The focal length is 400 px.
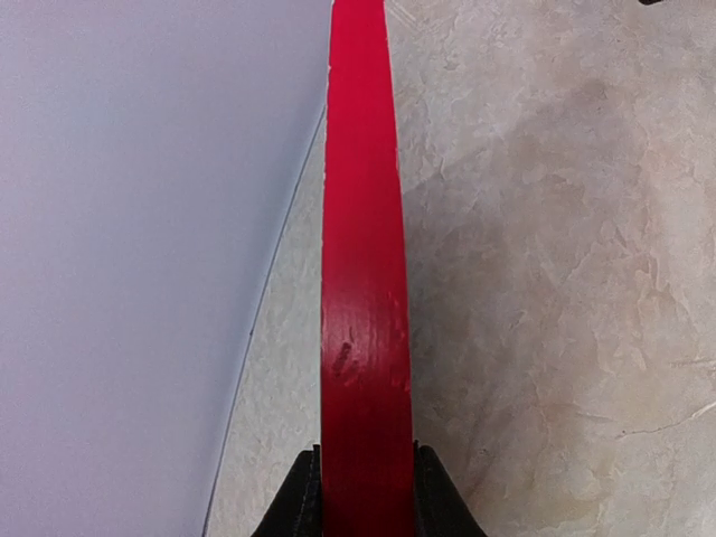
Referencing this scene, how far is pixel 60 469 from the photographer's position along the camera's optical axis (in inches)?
17.23

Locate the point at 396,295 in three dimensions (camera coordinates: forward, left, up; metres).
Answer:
(0.096, -0.009, -0.006)

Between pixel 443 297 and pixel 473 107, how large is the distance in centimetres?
19.7

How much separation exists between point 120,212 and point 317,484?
19.78 inches

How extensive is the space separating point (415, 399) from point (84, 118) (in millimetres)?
515

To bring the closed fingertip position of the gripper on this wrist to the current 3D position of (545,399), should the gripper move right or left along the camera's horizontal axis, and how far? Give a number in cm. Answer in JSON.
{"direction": "right", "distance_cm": 13.8}

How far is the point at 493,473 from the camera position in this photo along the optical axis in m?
0.275

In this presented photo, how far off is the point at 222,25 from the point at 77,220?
0.342 m

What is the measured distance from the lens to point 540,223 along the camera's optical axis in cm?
29.9

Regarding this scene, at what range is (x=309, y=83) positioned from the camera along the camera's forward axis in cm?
59.1

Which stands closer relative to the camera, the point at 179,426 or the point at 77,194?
the point at 77,194

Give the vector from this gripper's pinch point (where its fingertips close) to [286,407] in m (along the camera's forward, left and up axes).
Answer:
(0.395, 0.095, -0.130)

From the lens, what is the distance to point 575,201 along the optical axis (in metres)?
0.279

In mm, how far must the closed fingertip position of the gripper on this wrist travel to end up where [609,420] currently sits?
222

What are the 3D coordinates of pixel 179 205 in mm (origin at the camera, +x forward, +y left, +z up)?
(509, 250, 89)

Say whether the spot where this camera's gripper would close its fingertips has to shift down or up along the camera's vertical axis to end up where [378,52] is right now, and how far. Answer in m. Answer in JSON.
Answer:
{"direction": "up", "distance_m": 0.125}

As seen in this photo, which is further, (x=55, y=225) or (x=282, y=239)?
(x=282, y=239)

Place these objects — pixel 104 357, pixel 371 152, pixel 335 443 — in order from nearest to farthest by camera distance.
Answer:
1. pixel 335 443
2. pixel 371 152
3. pixel 104 357

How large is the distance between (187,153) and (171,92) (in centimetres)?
9.1

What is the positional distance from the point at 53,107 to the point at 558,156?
0.571m

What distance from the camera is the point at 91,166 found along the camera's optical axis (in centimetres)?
41.9

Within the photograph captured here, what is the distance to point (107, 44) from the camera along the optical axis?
388 mm

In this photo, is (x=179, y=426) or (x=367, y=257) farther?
(x=179, y=426)

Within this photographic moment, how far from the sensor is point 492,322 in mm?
312

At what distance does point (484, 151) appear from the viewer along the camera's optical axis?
1.164ft

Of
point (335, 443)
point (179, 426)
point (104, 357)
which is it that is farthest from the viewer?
point (179, 426)

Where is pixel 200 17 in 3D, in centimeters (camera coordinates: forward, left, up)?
(45.6, 22.7, 36.1)
